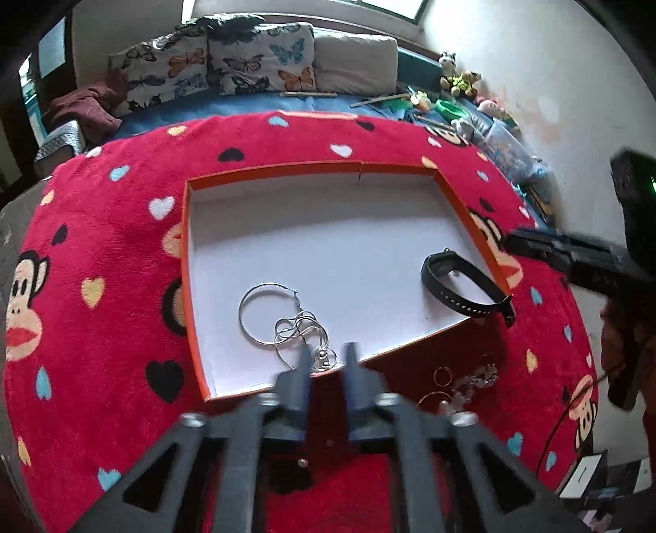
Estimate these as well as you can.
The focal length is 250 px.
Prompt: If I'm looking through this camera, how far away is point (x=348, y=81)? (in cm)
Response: Looks like 114.5 cm.

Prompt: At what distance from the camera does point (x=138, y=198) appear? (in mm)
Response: That's 204 mm.

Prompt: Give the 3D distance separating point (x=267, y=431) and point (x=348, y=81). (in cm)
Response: It comes to 166.6 cm.

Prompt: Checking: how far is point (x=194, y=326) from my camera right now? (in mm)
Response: That's 157 mm.

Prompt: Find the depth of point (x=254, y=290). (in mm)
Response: Roughly 192 mm from the viewpoint.

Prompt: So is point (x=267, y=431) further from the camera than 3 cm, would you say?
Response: Yep.

